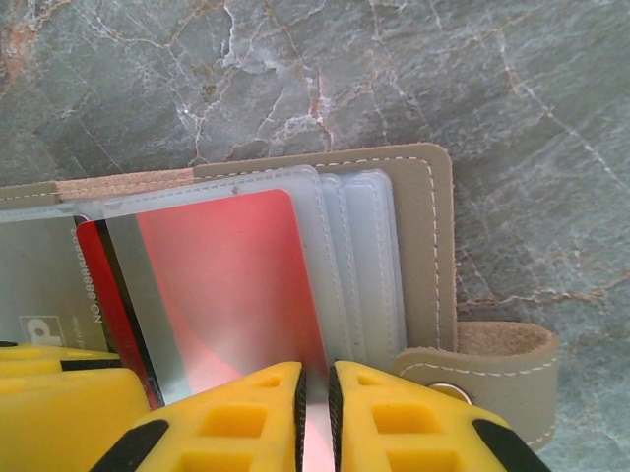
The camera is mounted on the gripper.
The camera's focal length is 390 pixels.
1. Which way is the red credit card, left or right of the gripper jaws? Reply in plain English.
To grasp the red credit card, the jaws have to slide left.
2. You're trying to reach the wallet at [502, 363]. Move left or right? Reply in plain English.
The wallet at [502, 363] is positioned to the gripper's right.
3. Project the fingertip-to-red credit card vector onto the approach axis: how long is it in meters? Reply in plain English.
Along the tool axis, the red credit card sits beyond the tool tip by 0.006m.
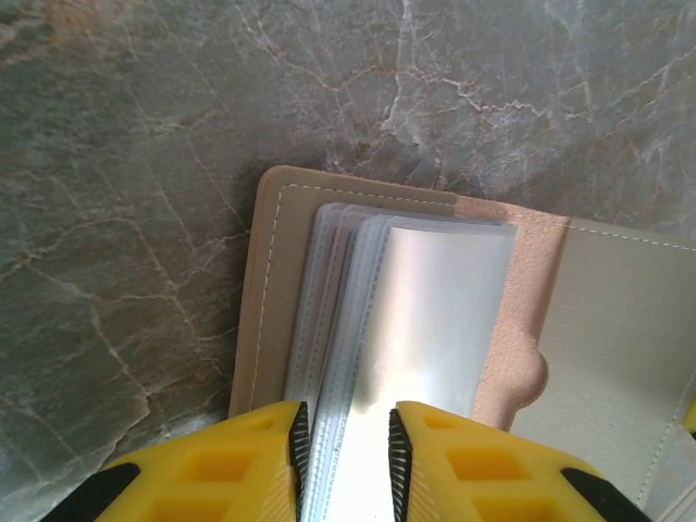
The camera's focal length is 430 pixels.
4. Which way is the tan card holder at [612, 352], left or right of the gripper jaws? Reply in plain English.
To grasp the tan card holder, the jaws have to slide right.
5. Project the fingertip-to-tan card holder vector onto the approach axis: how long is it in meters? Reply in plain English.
Along the tool axis, the tan card holder sits beyond the tool tip by 0.038m.
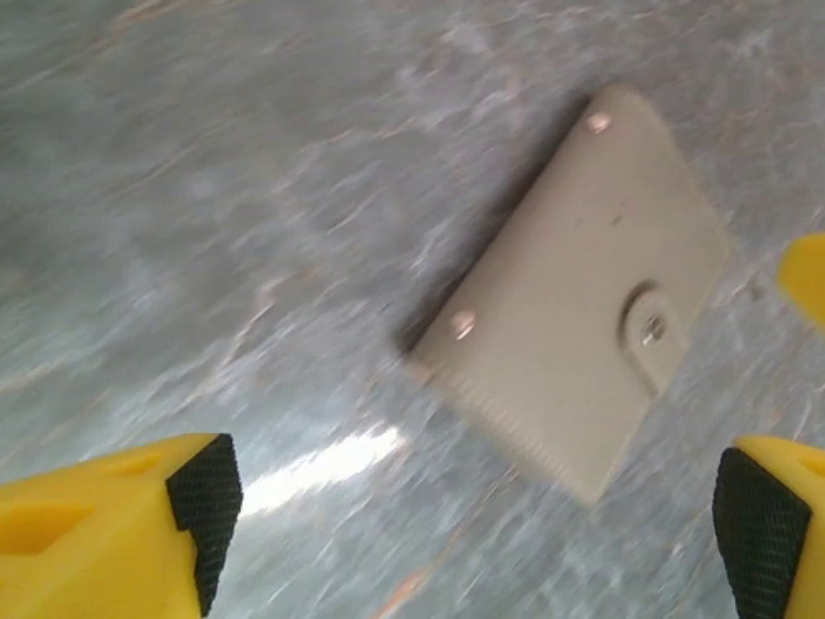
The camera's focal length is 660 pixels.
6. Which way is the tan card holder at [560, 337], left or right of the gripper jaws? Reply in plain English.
To grasp the tan card holder, the jaws have to slide right.
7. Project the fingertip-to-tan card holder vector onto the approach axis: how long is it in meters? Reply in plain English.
Along the tool axis, the tan card holder sits beyond the tool tip by 0.081m.
